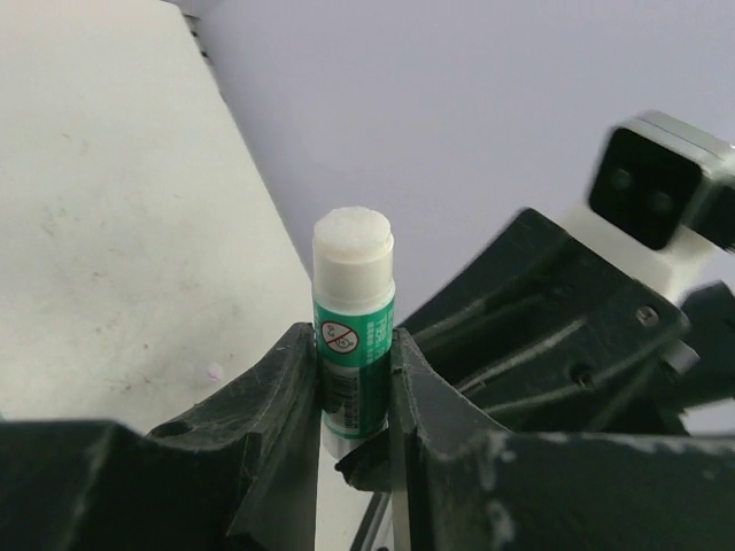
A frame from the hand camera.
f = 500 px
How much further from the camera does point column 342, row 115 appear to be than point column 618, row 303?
about 53.2 centimetres
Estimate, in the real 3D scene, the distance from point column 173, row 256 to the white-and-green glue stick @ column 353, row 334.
about 43.3 centimetres
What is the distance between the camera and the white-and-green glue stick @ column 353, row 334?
about 11.3 centimetres
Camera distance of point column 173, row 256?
about 50.1 centimetres
